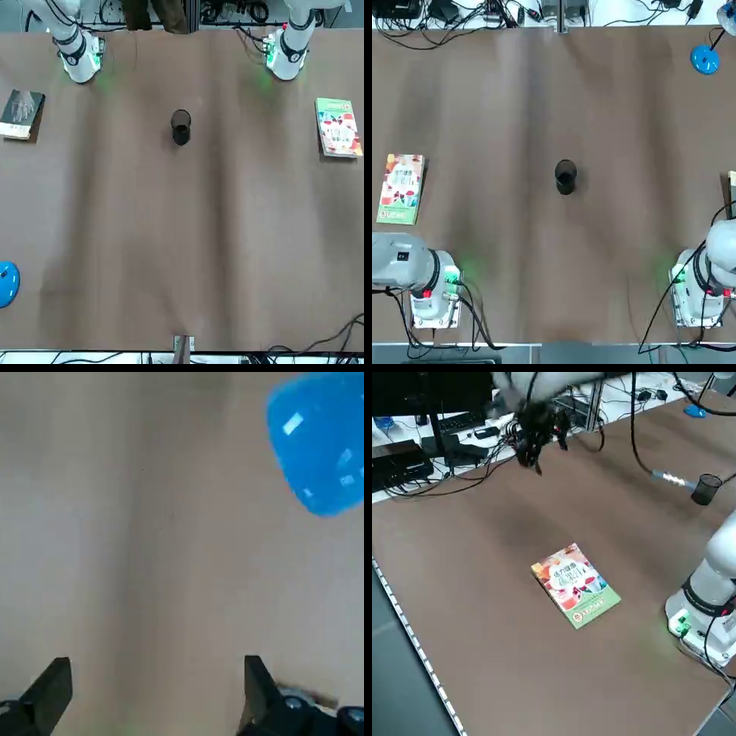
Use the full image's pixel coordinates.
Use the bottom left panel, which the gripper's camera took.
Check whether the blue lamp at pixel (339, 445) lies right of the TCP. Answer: yes
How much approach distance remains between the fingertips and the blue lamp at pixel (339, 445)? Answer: 5.3 centimeters
